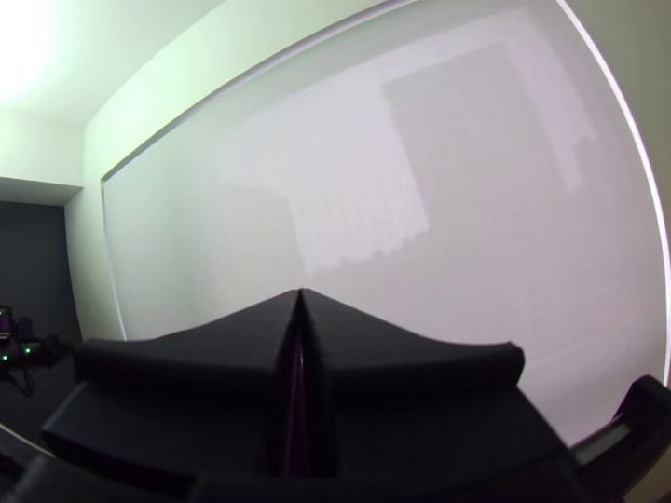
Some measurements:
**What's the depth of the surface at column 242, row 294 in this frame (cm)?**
88.6

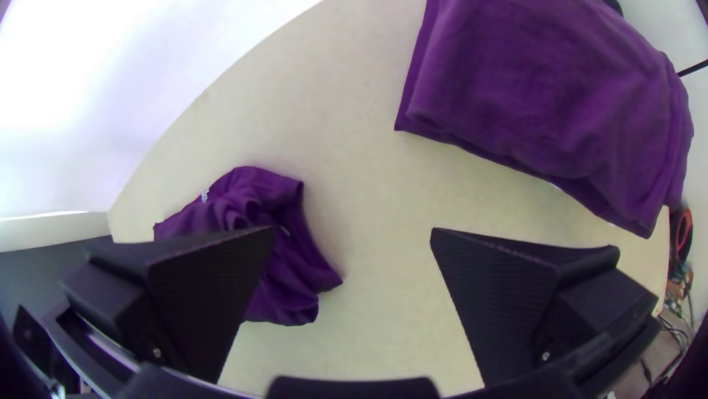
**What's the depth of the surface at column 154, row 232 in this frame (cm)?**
32.6

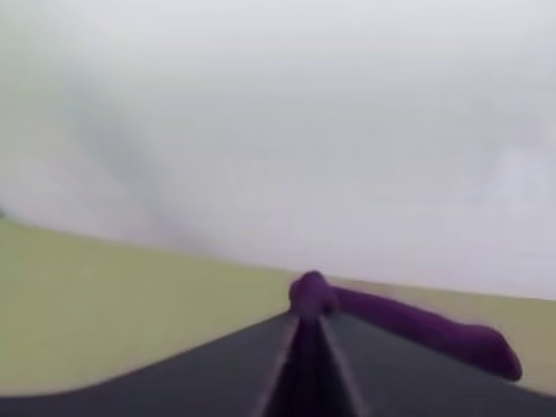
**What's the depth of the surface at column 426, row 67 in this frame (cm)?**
39.7

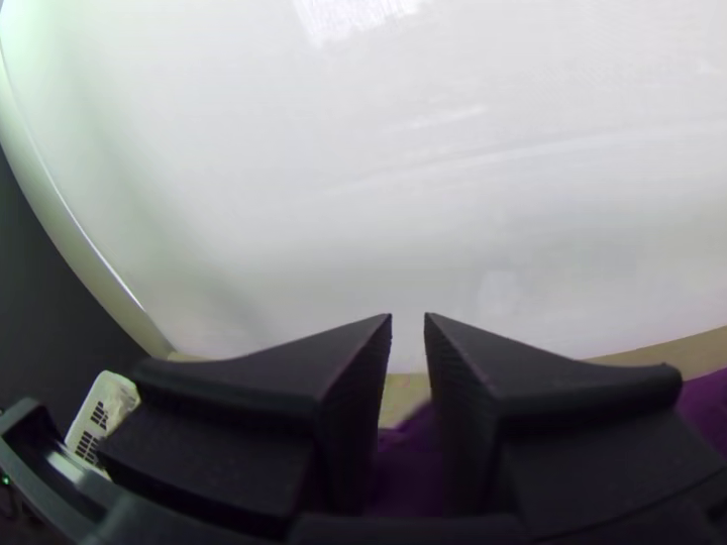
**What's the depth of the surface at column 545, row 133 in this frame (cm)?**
31.4

